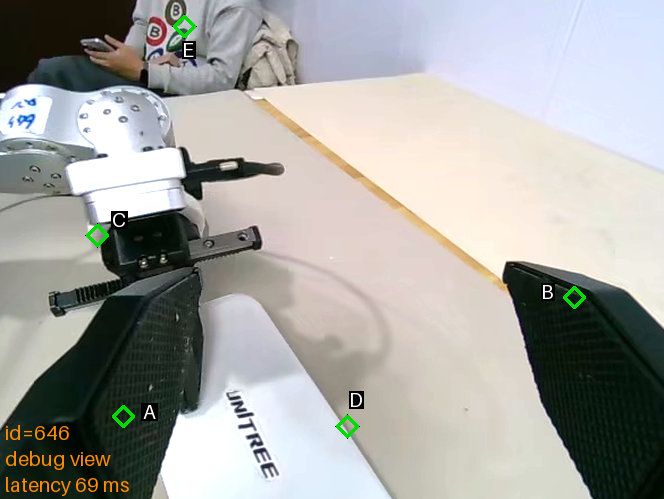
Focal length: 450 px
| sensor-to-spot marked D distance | 26 cm |
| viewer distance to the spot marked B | 8 cm |
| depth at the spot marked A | 6 cm |
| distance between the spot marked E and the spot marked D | 131 cm |
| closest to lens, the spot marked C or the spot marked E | the spot marked C |
